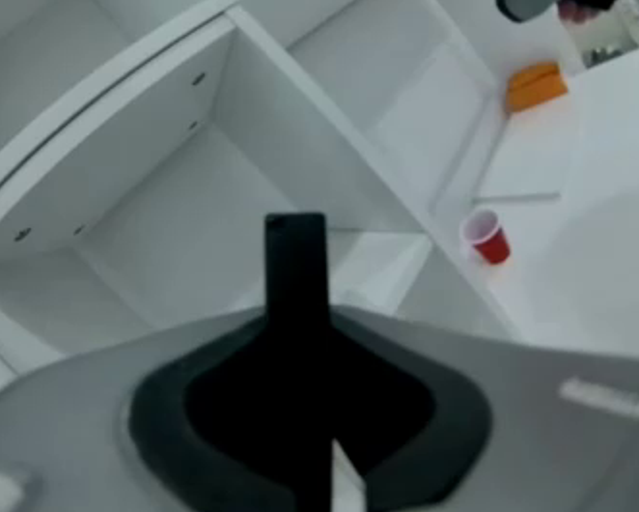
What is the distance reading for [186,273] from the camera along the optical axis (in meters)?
0.376

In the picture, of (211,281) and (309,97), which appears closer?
(309,97)

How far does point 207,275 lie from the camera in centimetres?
39.0

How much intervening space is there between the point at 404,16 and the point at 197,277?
709 millimetres

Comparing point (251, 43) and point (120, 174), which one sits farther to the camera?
point (120, 174)

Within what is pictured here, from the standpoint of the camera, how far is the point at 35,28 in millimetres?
222

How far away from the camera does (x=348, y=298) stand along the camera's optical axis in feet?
0.891

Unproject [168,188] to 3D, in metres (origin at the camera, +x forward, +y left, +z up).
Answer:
(0.349, 0.200, 0.082)

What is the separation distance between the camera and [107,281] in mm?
326

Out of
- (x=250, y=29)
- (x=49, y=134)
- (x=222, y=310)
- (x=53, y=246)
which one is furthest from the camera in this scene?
(x=222, y=310)

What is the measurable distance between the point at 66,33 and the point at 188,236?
0.367m

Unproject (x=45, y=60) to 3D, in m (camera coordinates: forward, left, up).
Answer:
(0.245, 0.396, 0.250)

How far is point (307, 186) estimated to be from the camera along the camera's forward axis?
332mm

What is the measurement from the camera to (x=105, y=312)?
0.268m

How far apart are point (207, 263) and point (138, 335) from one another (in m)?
0.129

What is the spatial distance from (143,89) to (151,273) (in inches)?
10.78

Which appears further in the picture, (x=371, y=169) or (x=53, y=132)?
(x=371, y=169)

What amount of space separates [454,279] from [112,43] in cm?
54.5

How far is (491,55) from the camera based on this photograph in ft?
2.036

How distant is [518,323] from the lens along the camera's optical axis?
396mm

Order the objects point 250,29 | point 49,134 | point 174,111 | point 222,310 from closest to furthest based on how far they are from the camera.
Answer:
point 49,134 < point 250,29 < point 174,111 < point 222,310

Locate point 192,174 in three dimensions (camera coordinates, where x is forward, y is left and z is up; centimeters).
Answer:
(36.1, 17.3, 10.4)

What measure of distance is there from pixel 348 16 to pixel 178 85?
488mm
